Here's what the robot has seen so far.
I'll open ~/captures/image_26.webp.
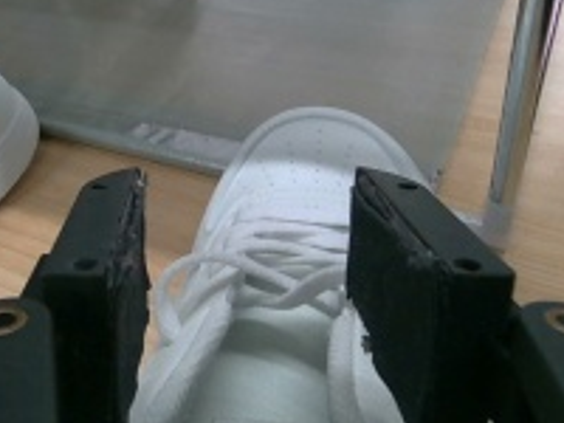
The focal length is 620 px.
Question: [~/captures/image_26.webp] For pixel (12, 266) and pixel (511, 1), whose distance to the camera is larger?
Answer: pixel (511, 1)

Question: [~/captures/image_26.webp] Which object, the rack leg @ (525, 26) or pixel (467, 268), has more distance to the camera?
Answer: rack leg @ (525, 26)

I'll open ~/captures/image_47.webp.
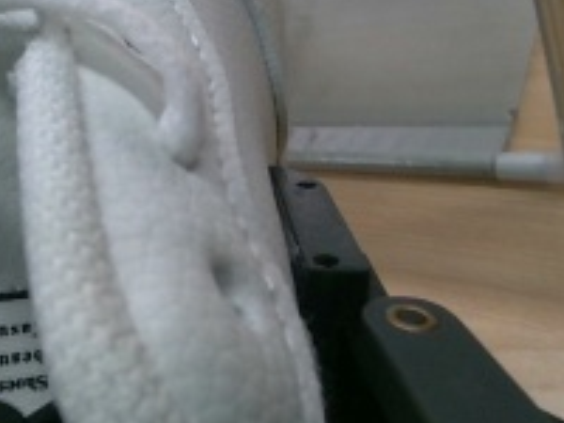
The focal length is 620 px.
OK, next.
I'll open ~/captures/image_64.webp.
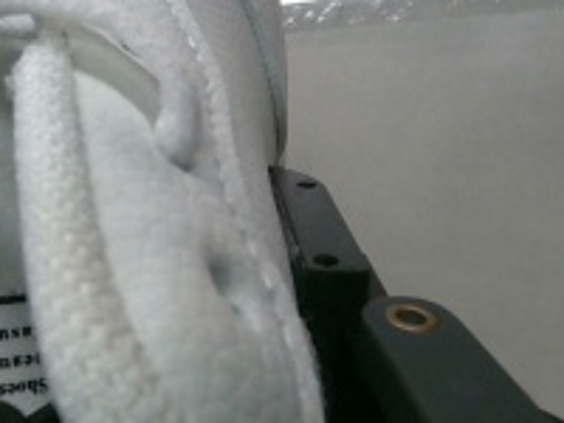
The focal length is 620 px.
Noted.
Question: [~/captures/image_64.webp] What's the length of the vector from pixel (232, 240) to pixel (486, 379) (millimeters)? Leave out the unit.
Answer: 30

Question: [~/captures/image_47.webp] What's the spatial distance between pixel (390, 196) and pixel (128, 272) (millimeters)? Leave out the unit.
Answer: 228

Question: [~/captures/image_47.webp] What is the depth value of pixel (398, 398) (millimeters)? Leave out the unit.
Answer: 67

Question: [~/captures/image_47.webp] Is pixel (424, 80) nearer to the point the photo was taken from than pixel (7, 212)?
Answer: Nope.

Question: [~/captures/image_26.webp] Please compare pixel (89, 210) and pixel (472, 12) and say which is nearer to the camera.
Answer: pixel (89, 210)

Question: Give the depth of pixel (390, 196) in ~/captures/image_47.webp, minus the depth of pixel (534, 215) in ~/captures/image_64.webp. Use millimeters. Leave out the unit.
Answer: 49

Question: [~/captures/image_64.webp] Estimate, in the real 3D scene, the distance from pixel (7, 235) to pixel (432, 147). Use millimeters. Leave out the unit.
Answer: 210

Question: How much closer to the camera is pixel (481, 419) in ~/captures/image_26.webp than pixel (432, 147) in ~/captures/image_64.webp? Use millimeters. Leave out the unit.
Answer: 187

